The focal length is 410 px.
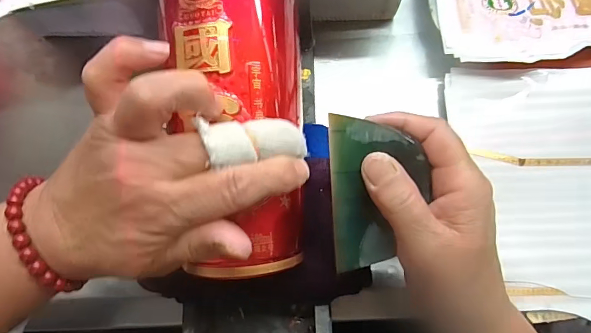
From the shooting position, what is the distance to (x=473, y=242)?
0.703ft

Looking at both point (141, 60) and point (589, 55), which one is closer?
point (141, 60)

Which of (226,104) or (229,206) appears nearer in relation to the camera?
(229,206)

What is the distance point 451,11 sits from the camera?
0.347m

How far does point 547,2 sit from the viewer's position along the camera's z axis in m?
0.350

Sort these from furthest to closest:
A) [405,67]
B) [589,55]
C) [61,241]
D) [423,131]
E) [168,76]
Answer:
[405,67], [589,55], [423,131], [61,241], [168,76]

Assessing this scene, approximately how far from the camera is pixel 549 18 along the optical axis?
340 millimetres

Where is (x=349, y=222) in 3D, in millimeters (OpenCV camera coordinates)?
(31, 32, 239)

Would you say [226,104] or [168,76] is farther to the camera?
[226,104]

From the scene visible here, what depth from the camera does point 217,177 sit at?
18.8 centimetres

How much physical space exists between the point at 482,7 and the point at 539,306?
24.0cm

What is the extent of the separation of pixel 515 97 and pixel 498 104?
1.4cm

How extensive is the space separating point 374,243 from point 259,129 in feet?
0.313

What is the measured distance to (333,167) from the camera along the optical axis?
0.770 ft

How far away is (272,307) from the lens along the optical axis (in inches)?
12.02

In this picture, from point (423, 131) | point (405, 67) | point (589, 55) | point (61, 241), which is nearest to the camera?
point (61, 241)

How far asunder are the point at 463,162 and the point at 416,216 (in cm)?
4.1

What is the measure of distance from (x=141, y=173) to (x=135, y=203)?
0.014m

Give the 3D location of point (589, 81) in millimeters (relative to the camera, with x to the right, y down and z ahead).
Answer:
(236, -69, 334)

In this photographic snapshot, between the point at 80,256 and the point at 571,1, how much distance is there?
0.416 m

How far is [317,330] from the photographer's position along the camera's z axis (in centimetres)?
28.0

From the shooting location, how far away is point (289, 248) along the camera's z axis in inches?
9.99

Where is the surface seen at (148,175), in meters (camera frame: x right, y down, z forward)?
(-0.066, 0.004, 0.185)
